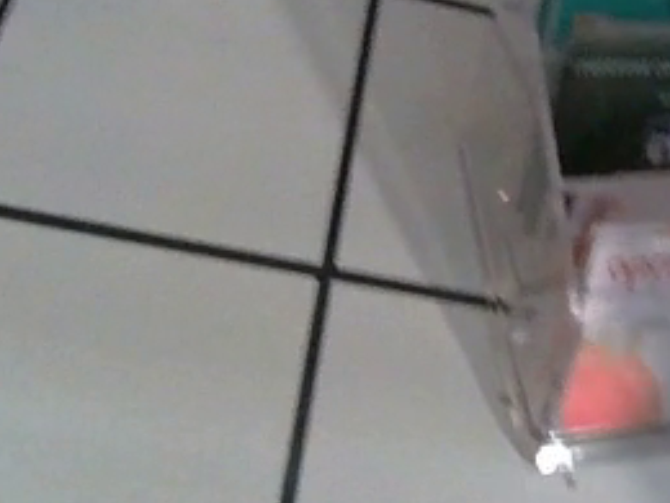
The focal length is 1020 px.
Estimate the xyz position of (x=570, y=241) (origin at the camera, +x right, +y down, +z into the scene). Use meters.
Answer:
(0.053, -0.002, 0.223)

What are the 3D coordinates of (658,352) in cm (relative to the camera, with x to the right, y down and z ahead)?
(7.7, 2.4, 23.6)

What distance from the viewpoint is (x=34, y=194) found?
0.266 meters

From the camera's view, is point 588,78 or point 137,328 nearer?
point 588,78

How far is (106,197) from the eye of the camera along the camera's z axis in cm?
26.8

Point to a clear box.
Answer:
(534, 210)

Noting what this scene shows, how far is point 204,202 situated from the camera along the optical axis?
27.1cm

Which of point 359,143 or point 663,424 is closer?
point 663,424

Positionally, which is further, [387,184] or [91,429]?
[387,184]

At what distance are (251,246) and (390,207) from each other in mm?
39

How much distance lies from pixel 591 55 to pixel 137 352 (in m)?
0.127

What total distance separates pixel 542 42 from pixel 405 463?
106 mm

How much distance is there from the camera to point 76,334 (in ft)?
0.824

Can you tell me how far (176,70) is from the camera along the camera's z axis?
11.36 inches

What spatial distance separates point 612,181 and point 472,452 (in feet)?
0.246

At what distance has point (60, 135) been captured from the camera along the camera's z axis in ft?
0.901

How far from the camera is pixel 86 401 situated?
24.4cm

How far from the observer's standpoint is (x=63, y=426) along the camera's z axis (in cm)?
24.1
